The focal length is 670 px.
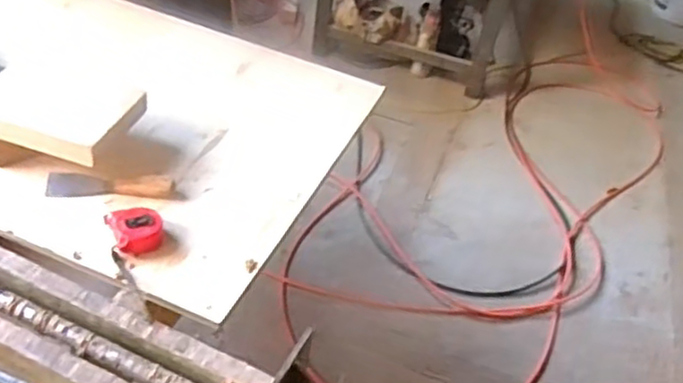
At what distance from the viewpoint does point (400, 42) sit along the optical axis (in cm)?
251.4

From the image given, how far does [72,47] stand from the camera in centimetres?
113.9

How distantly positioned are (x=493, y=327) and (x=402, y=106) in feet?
3.214

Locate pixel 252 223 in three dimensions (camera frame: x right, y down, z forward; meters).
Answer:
(-0.120, 0.043, 0.901)

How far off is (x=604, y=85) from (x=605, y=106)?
14.2cm

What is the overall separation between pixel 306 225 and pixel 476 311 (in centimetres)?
53.7

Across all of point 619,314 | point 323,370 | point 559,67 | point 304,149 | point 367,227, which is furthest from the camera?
point 559,67

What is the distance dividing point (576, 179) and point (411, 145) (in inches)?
21.63

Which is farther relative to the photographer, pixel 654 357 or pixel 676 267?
pixel 676 267

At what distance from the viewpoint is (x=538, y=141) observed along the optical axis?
230.7 cm

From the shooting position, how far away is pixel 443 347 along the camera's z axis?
1689 millimetres

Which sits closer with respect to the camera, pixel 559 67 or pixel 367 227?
pixel 367 227

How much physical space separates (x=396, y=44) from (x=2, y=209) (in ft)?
5.981

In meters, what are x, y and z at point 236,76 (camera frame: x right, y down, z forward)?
(-0.183, -0.200, 1.162)

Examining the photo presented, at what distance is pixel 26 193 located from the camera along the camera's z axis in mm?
901

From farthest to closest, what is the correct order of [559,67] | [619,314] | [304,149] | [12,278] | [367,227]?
[559,67], [367,227], [619,314], [304,149], [12,278]

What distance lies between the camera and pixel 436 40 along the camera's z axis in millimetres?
2524

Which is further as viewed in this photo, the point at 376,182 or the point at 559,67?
the point at 559,67

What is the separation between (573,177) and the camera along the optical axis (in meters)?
2.182

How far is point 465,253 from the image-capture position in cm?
195.2

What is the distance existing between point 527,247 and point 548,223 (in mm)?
126

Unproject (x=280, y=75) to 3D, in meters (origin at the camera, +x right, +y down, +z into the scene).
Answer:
(-0.108, -0.207, 1.194)

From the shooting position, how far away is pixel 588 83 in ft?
8.594
